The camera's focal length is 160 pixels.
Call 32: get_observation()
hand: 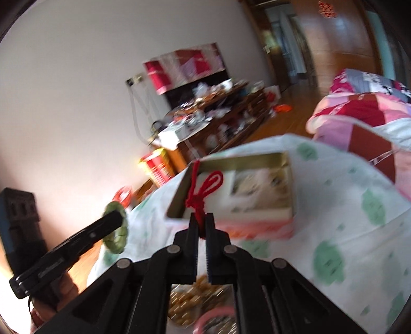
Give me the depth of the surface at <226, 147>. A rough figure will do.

~1500 mm

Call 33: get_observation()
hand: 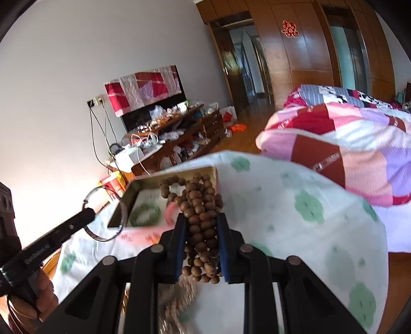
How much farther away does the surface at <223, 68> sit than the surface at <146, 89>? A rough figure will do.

~1256 mm

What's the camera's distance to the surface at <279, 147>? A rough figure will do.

~498 mm

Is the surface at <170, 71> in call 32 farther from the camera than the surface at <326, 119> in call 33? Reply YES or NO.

YES

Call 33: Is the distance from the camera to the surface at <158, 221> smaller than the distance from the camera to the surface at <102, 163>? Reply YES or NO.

YES

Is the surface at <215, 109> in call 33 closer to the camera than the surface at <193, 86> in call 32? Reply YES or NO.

NO

